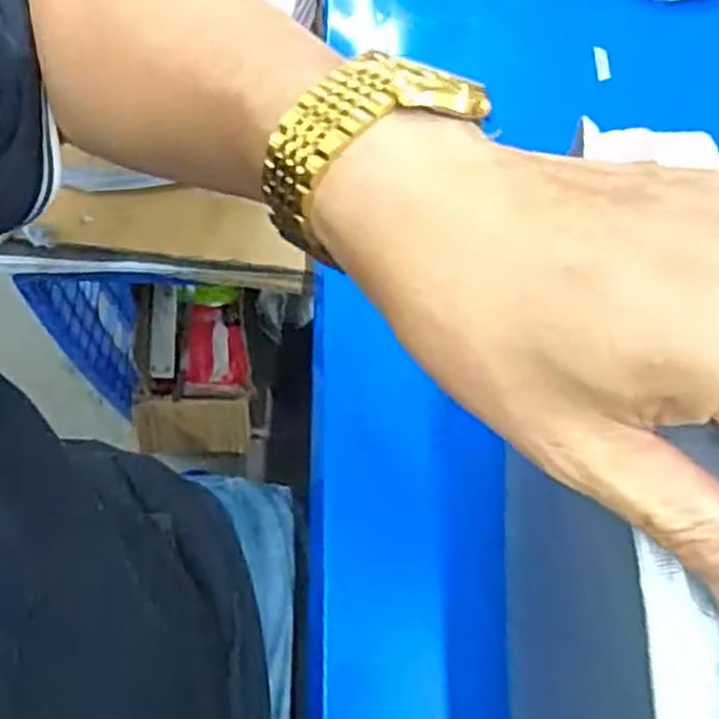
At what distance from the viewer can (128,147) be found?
27.5cm

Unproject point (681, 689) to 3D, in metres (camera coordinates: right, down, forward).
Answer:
(0.074, 0.074, 0.201)

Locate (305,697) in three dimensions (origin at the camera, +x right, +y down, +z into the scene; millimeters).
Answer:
(-39, 220, 568)

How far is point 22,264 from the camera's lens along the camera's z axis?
609mm

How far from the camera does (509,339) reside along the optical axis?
16.3 cm

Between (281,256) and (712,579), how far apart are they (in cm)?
44.7

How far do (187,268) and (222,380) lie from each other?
0.47m

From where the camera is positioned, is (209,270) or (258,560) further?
(209,270)

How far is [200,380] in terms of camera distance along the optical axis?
1075 millimetres

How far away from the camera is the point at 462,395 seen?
18.1 cm

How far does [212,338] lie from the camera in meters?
1.10

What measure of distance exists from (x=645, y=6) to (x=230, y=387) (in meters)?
0.70

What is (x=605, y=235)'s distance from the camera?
0.16 m

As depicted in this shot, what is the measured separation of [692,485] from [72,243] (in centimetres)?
52.4

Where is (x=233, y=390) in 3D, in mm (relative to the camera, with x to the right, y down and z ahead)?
(-174, 35, 1063)

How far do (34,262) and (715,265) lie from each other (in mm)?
573

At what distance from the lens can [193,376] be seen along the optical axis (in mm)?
1080

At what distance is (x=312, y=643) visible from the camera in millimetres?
583
